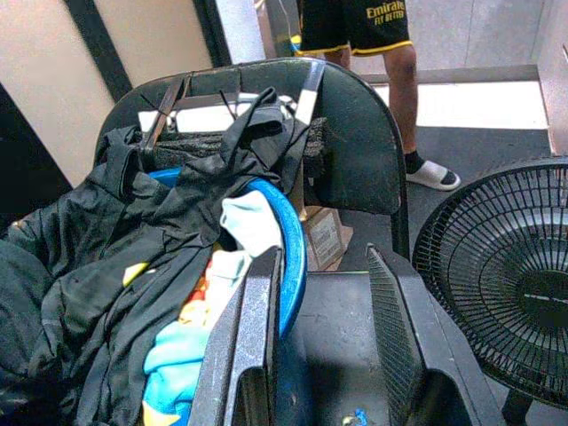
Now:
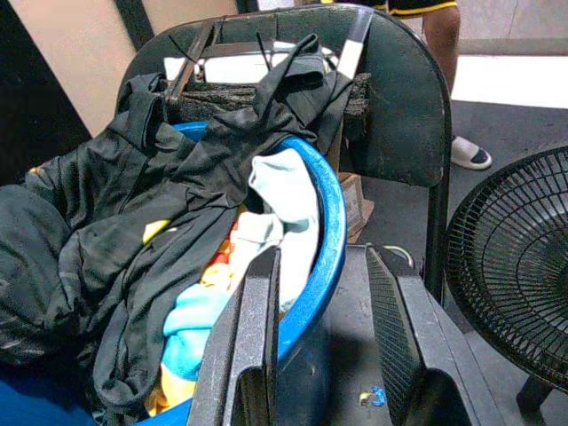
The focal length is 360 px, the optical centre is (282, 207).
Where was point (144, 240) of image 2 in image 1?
[124, 283]
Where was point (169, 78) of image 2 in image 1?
[144, 130]
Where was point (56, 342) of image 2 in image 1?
[39, 389]
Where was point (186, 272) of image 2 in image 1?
[165, 310]
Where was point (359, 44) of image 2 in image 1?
[314, 93]
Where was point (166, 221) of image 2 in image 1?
[145, 263]
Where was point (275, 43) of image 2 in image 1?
[240, 94]
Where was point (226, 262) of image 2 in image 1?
[203, 298]
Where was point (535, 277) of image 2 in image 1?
[496, 289]
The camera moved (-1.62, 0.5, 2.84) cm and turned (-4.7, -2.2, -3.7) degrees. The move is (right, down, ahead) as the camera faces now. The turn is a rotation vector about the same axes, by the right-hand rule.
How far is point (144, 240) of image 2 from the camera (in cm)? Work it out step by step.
Match in image 1: (124, 283)
Lens distortion: small
With the camera's turn undone = (124, 283) rotated by (4.7, 2.2, 3.7) degrees = (139, 242)
Parallax in x = 139 - 144 = -5 px, too small to triangulate
Estimated depth ≈ 32.0 cm
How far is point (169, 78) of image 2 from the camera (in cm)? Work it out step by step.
Match in image 1: (144, 130)
Lens distortion: small
With the camera's turn undone = (144, 130) rotated by (4.7, 2.2, 3.7) degrees = (163, 91)
Parallax in y = 91 - 78 = 13 px
Pixels from centre = 91 - 207 = -116 px
Depth = (focal length · move down - pixels from centre · move ahead) / parallax = (360 · 0.5 - (-116) · 2.84) / 13 = (180 - (-329.44)) / 13 = 509.44 / 13 = 39.2 cm
